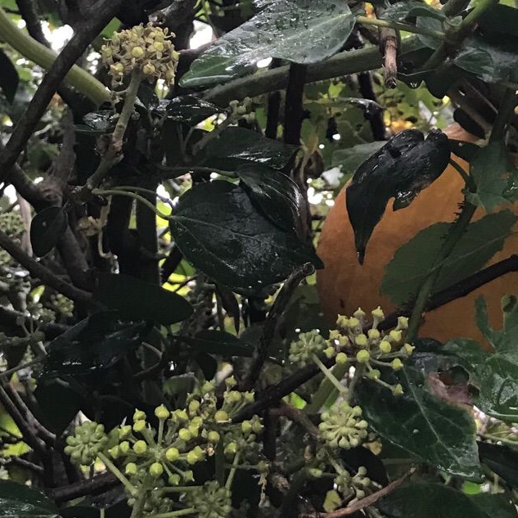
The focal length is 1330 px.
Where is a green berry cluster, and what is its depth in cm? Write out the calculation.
Location: (184, 436)
Endpoints: (112, 457), (258, 416)
Size in pixels = √((258 - 112)² + (457 - 416)²) = 152 px
Real size ≈ 7.8 cm
Depth = focal length · real size / size in pixels = 1330 · 7.8 / 152 = 68.2 cm
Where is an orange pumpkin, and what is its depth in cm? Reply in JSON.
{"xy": [408, 223], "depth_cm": 85.3}
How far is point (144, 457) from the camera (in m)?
0.70
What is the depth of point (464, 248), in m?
0.75
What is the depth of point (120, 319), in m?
0.78
